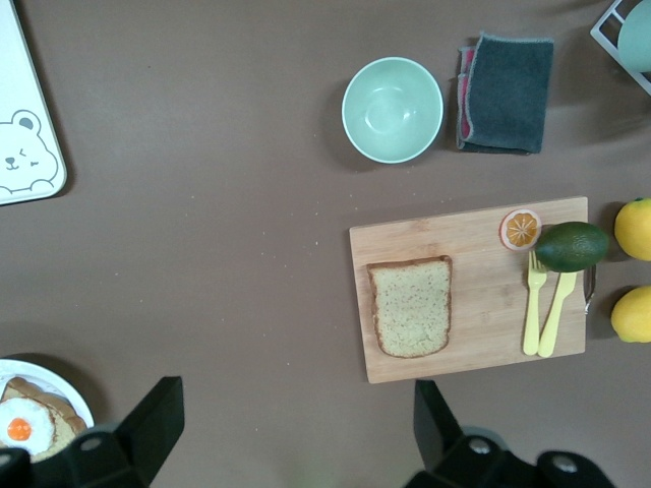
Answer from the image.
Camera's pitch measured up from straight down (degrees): 13
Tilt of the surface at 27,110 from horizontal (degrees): 1
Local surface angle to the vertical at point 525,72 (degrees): 86
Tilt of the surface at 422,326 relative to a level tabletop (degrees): 8
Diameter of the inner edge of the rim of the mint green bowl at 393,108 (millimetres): 106
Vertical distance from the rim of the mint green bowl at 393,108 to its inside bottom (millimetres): 40
